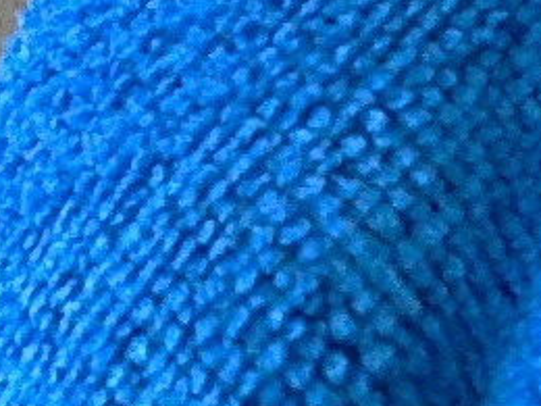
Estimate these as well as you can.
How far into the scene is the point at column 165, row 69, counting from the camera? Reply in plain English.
6.5 centimeters.
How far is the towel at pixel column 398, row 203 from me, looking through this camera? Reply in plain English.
I'd estimate 6.4 centimeters.
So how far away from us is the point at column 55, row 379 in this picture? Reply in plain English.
Close to 6.6 centimeters.
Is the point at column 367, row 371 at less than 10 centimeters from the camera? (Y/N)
Y
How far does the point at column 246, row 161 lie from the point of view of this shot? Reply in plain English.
6.3 centimeters or so.
